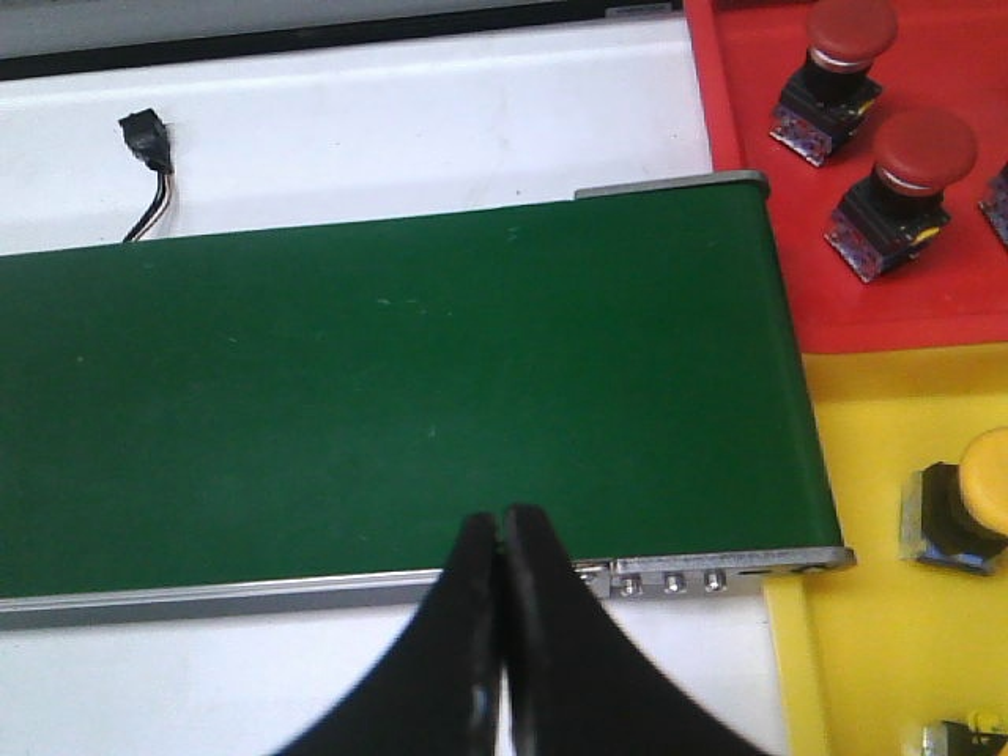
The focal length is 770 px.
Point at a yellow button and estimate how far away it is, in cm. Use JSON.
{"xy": [985, 460], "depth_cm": 25.7}
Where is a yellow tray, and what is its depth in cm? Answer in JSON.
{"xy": [890, 644], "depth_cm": 30.5}
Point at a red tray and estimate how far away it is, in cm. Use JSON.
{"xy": [947, 62], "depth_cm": 42.1}
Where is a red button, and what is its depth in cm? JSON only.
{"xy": [848, 30], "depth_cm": 33.8}
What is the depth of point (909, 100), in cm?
41.3
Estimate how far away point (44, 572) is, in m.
0.285
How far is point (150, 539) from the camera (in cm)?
28.6
